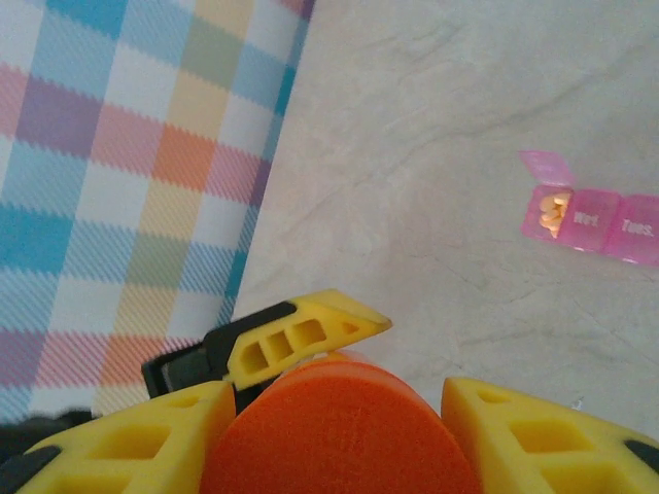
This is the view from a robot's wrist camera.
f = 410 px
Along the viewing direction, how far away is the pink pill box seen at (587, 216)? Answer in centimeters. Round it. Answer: 26 cm
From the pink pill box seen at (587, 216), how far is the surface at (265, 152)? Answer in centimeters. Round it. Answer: 57 cm
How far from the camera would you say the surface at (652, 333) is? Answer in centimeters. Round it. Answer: 24 cm
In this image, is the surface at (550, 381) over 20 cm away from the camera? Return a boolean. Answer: true
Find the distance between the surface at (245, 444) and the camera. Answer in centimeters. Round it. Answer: 7 cm
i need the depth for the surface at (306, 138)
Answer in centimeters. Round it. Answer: 60 cm
